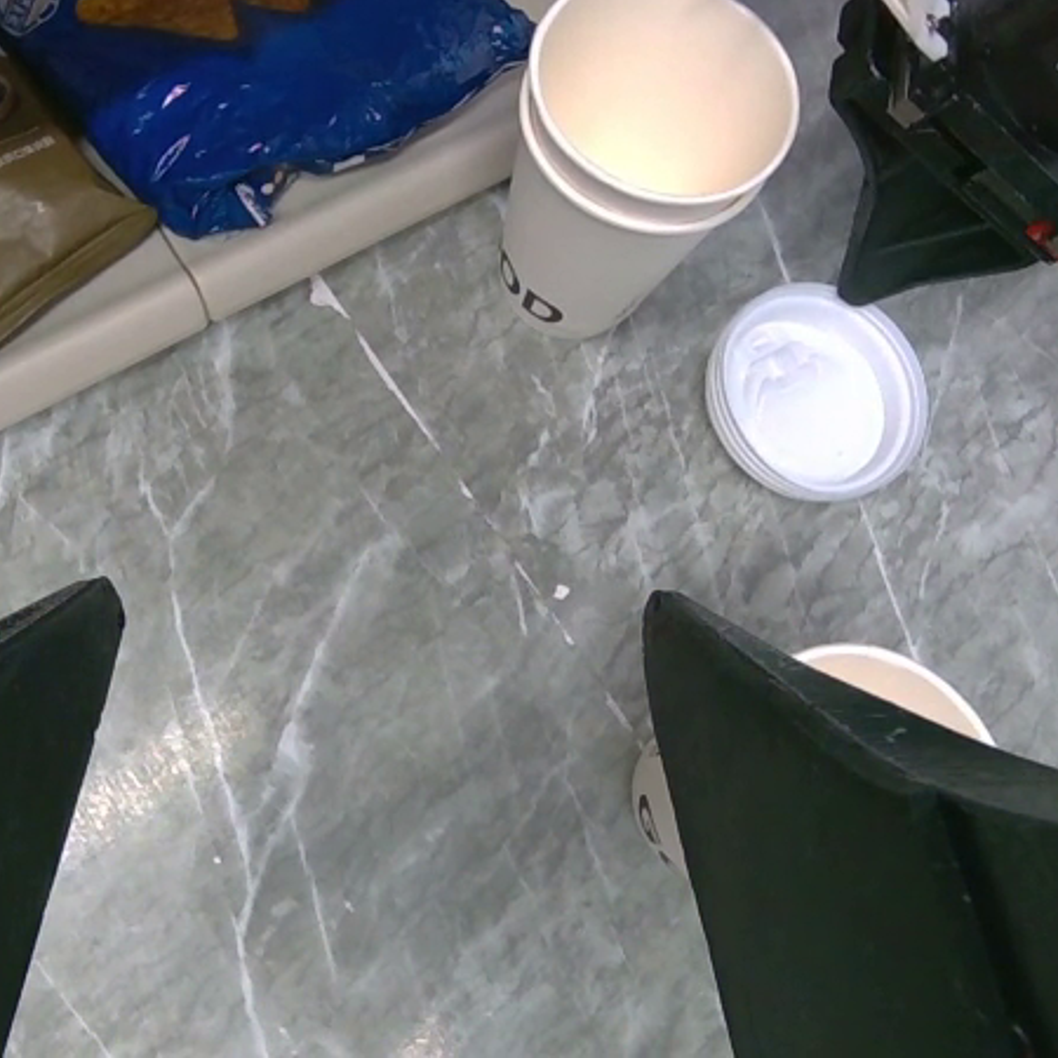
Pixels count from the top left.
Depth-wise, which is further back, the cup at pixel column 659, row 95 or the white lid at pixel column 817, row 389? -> white lid
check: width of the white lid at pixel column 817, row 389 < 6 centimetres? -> No.
